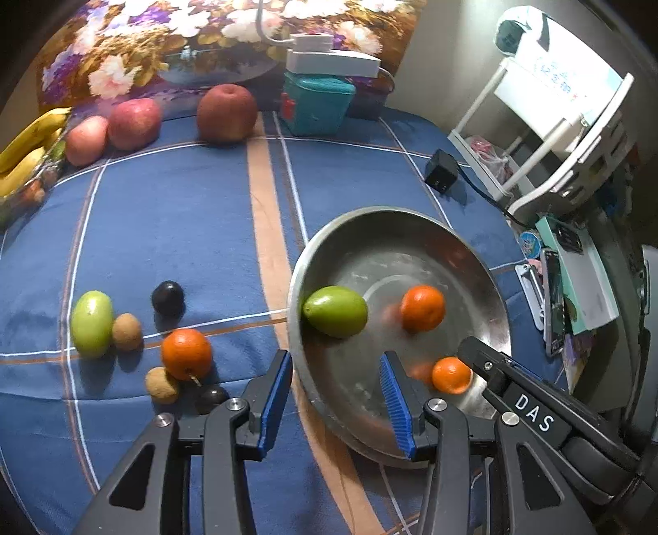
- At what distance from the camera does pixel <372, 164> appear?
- ~12.1 inches
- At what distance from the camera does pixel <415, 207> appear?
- ~11.7 inches
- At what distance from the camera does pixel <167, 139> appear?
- ~9.0 inches
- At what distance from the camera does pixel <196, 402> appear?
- ~5.4 inches
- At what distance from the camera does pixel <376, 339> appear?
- ~8.2 inches
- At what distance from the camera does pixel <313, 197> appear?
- ~9.8 inches
